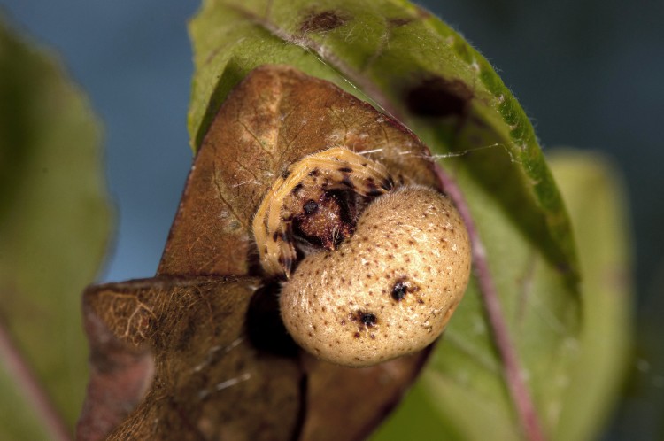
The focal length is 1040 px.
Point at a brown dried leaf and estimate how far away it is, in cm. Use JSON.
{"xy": [266, 153], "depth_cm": 5.7}
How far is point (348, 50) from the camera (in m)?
0.06
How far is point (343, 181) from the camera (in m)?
0.06
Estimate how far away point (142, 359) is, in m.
0.05
